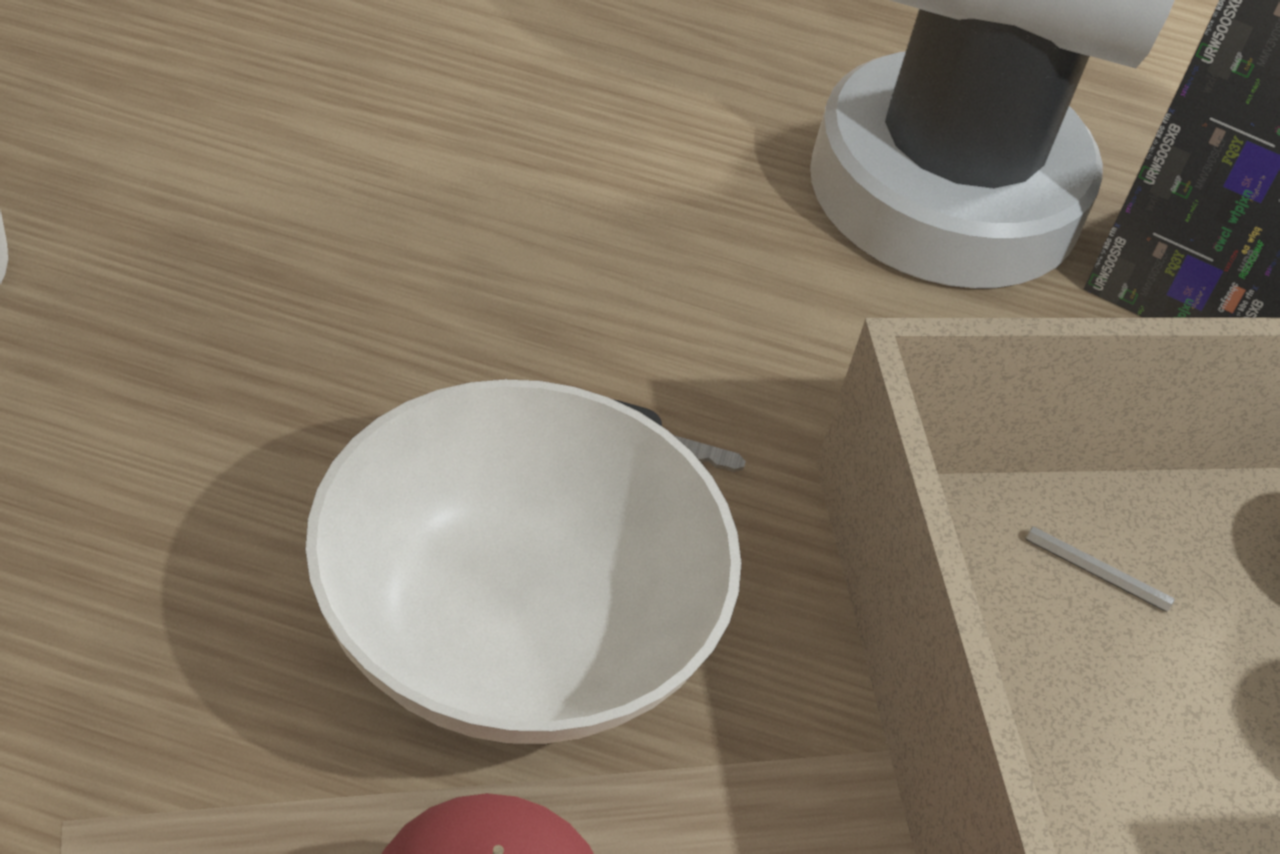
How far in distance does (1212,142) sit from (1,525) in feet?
1.44

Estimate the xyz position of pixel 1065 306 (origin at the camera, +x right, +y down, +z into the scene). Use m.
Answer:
(0.170, -0.048, 0.683)

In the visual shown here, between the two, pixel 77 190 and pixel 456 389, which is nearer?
pixel 456 389

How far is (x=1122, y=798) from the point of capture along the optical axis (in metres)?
0.53

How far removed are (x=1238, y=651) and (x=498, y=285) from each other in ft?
0.97

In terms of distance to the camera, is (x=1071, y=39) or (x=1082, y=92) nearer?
(x=1071, y=39)

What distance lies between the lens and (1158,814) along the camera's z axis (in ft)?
1.74

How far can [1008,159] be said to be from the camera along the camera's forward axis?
0.66 metres

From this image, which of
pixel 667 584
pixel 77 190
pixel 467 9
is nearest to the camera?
pixel 667 584

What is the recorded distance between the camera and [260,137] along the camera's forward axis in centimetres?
68.2

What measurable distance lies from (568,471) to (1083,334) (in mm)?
176

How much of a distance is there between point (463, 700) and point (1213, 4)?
0.55 metres

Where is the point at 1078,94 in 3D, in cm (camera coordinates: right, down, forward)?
(20.0, -15.2, 77.8)

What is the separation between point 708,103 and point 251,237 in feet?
0.69

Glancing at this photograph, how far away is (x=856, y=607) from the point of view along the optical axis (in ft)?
1.86

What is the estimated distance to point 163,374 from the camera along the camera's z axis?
1.952ft

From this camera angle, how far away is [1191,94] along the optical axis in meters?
0.61

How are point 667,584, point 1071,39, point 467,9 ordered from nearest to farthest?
point 667,584
point 1071,39
point 467,9

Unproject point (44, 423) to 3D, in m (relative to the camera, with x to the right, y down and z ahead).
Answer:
(-0.200, -0.001, 0.574)

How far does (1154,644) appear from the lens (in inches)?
22.60

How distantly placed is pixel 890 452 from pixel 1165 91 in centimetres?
34.6

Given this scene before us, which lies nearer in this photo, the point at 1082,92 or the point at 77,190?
the point at 77,190

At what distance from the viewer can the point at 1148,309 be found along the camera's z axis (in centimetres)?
68.0
